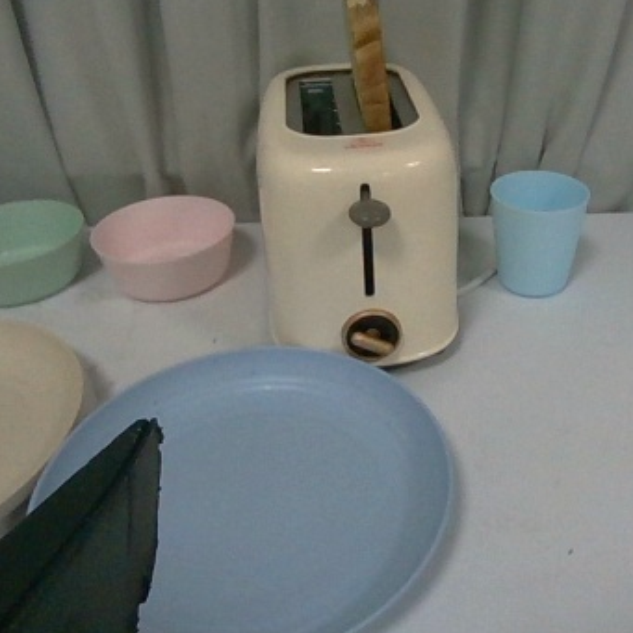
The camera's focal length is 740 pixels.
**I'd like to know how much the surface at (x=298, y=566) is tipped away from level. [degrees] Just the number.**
1

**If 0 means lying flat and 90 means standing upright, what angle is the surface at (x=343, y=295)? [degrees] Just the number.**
85

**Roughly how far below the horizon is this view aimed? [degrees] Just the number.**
35

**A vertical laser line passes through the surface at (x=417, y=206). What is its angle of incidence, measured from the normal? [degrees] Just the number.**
82

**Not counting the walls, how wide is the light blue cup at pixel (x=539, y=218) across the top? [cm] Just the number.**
7

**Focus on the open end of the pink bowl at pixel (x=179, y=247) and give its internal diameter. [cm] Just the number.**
10

